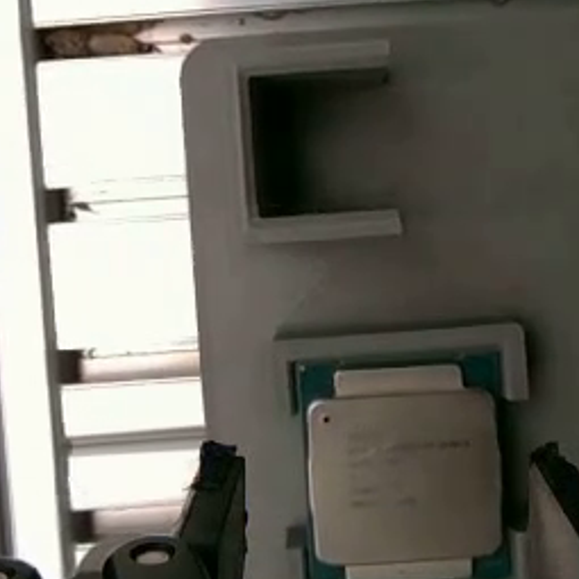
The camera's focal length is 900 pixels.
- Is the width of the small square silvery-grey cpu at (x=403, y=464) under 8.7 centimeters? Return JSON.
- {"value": true}
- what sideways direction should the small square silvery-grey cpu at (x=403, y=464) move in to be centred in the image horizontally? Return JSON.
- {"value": "left"}
